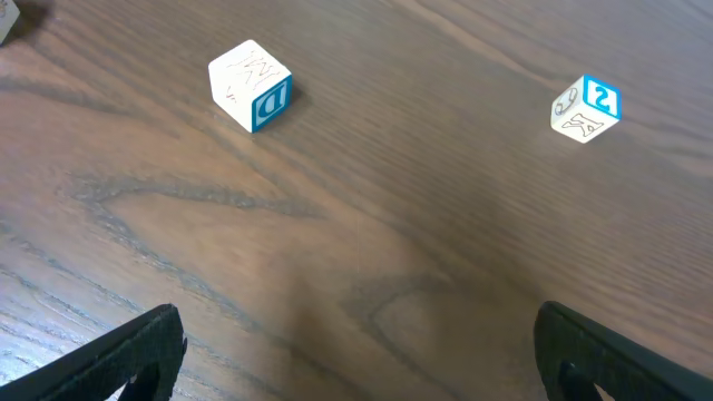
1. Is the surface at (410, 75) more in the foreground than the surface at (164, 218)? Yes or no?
No.
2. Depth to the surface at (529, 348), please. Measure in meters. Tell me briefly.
Roughly 0.190 meters.
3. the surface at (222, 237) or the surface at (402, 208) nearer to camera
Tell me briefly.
Should be the surface at (222, 237).
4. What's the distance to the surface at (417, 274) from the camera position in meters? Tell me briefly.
Roughly 0.192 meters.
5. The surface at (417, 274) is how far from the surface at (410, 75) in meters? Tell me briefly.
About 0.138 meters, straight-line.
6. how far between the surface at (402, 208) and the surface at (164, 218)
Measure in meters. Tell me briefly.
roughly 0.123 meters
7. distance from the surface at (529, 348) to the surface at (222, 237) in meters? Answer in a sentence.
That's roughly 0.169 meters.
